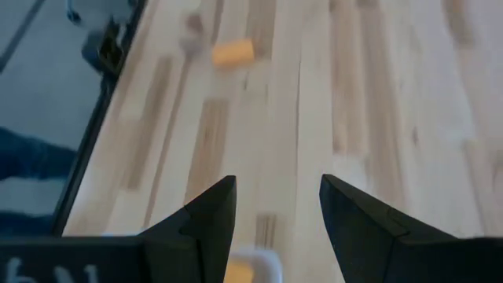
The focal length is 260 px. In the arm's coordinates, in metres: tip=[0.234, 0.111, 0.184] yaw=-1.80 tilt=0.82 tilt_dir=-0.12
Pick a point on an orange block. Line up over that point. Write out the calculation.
Orange block: pixel (233, 54)
Spot straight below the gripper: (284, 236)
Gap right in the image ≈ -0.063 m
Gap up in the image ≈ 0.250 m
Image right, in the arm's axes = (cos(yaw), sin(yaw)) = (cos(-1.80), sin(-1.80)) = (-0.227, -0.974)
Image up, in the arm's axes = (-sin(yaw), cos(yaw)) = (0.974, -0.227)
Move = gap right · image right + gap up · image up = -0.063 · (-0.227, -0.974) + 0.250 · (0.974, -0.227) = (0.258, 0.005) m
Goal = tip + move = (0.234, 0.111) + (0.258, 0.005) = (0.492, 0.116) m
Distance to move = √(0.258² + 0.005²) = 0.258 m
Lined up already (within 0.02 m)? 0.258 ≥ 0.02, so no
